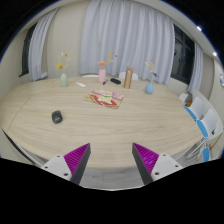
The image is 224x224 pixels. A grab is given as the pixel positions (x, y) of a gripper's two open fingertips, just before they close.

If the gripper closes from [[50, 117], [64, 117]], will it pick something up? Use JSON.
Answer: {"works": true}

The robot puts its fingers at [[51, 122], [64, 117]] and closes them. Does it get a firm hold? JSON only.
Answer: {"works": true}

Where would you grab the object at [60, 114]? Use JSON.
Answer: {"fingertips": [[50, 119], [63, 114]]}

